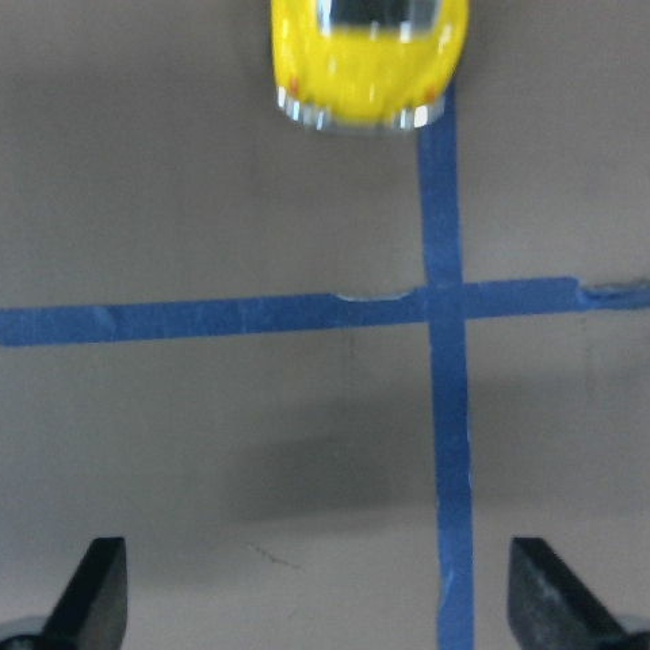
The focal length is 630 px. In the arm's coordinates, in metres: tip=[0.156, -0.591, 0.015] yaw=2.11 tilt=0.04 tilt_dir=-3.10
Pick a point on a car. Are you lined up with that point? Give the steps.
Car: pixel (370, 61)
Going straight down, the gripper lands at: (307, 524)
Gap right in the image: about 0.012 m
Gap up in the image: about 0.116 m
Image right, in the arm's axes = (cos(yaw), sin(yaw)) = (cos(2.11), sin(2.11)) = (-0.513, 0.858)
Image up, in the arm's axes = (-sin(yaw), cos(yaw)) = (-0.858, -0.513)
Move = gap right * image right + gap up * image up = 0.012 * (-0.513, 0.858) + 0.116 * (-0.858, -0.513) = (-0.106, -0.049) m
Target = tip + move = (0.156, -0.591) + (-0.106, -0.049) = (0.050, -0.640) m
Length of the move = sqrt((-0.106)^2 + (-0.049)^2) = 0.117 m
Lined up (within 0.02 m)? 0.117 >= 0.02, so no
